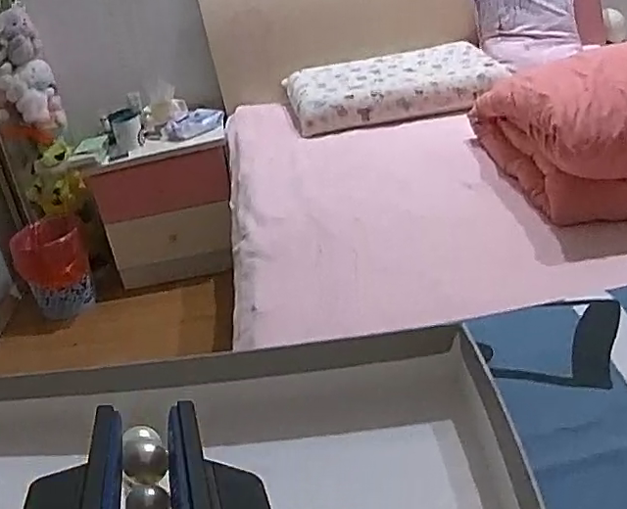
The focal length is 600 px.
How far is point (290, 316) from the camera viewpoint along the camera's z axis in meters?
0.936

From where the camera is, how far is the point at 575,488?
215mm

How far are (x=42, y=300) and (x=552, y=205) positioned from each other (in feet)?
5.146

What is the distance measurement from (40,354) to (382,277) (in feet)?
3.975

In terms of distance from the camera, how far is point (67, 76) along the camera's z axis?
6.546ft

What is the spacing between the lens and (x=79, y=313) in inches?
74.76

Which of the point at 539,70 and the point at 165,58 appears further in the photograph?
the point at 165,58

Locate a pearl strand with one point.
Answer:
(146, 498)

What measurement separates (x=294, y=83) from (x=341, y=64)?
0.851ft

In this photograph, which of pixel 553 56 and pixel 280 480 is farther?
pixel 553 56

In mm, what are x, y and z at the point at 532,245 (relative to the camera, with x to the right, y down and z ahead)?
(390, -18, 1017)

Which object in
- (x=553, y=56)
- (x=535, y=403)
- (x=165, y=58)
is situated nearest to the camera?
(x=535, y=403)

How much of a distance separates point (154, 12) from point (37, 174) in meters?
0.709

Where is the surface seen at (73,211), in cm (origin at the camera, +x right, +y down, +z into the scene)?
(-82.2, -15.2, 197.4)

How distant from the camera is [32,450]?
0.877 feet

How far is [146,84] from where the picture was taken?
2.050m

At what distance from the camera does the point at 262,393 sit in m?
0.273

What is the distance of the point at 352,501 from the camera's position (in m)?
0.227
